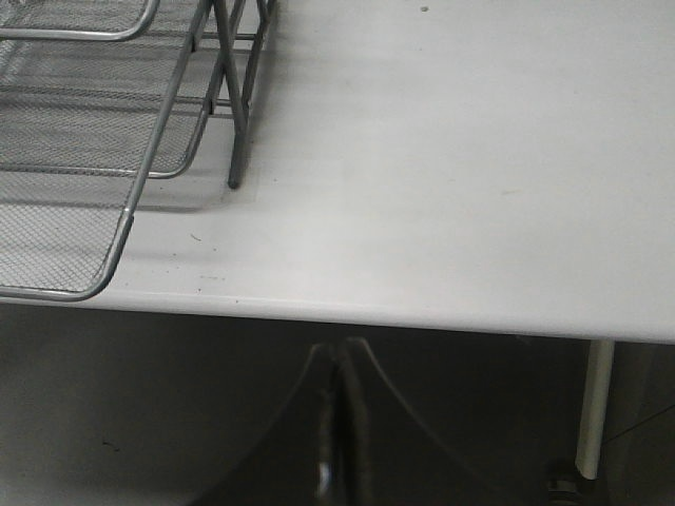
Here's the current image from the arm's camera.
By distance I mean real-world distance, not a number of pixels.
How far are pixel (x=670, y=241) and pixel (x=226, y=172) from each other? 37.9cm
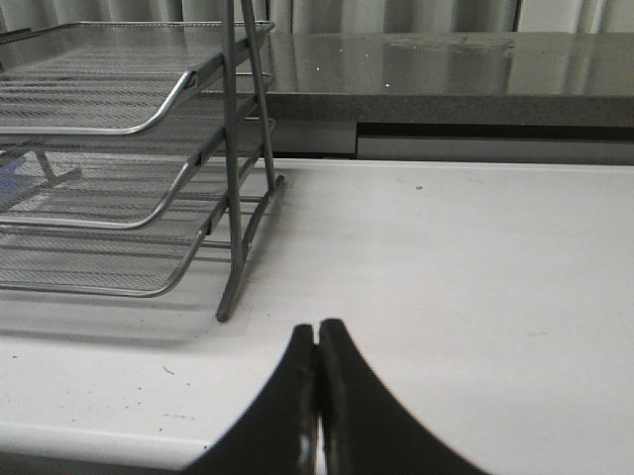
How far are pixel (x=408, y=278) and pixel (x=445, y=178) from each other? 22.9cm
